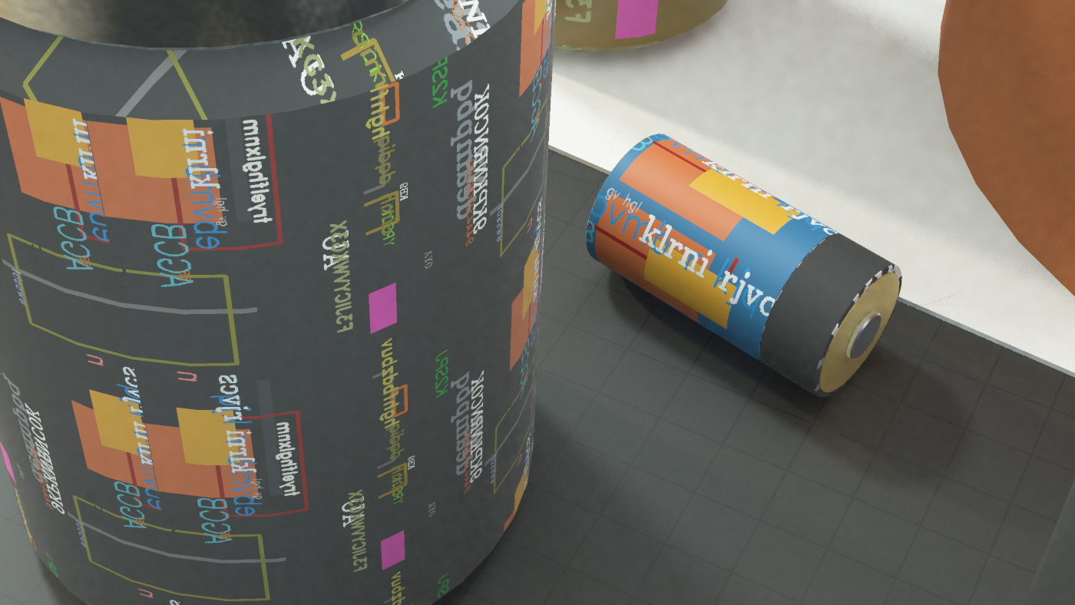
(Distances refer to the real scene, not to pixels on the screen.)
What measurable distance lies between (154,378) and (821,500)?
12.3cm

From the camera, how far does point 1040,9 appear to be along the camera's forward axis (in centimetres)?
31.1

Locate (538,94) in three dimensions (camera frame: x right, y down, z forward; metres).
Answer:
(0.000, -0.026, 0.225)

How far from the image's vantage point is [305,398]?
22.4 centimetres

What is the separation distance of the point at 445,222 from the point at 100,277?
4.1cm

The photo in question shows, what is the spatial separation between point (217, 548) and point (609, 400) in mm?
87

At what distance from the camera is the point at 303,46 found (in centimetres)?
19.1

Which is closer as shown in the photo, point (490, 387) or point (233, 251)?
point (233, 251)

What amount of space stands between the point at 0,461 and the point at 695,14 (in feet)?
0.540

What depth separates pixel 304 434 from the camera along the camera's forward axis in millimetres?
229

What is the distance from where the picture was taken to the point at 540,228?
24.8 centimetres

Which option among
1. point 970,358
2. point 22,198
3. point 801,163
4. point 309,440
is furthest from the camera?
point 801,163

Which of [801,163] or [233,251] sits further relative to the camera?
[801,163]

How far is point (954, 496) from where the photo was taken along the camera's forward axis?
0.297 m

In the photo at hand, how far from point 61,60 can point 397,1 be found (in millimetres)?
36

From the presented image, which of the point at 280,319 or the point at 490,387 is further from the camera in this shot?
the point at 490,387

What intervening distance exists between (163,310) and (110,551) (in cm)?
5.6

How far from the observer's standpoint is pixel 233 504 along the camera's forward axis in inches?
9.35

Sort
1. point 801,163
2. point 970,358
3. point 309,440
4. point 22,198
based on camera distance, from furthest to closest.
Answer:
1. point 801,163
2. point 970,358
3. point 309,440
4. point 22,198

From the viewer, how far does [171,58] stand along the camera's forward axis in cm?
18.9

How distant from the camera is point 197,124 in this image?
0.623 ft

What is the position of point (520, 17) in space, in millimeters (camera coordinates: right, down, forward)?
(-2, -33, 208)

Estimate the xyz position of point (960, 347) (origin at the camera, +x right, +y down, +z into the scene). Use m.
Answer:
(0.076, 0.008, 0.320)
